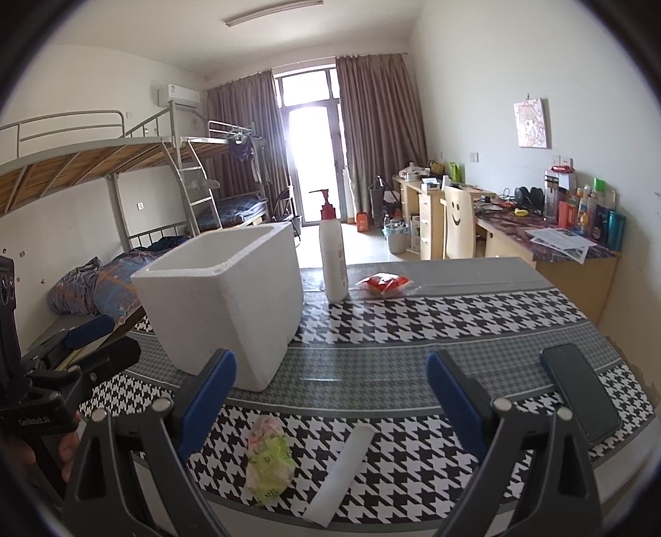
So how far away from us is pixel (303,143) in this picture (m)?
It's roughly 3.515 m from the lens.
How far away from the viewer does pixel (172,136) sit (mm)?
Depth: 1519 mm.
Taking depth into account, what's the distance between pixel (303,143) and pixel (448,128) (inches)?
Around 87.6 in, point to point.
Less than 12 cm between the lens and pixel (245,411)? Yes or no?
no
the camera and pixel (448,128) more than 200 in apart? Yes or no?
no
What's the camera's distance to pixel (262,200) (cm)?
Approximately 355.6 cm.
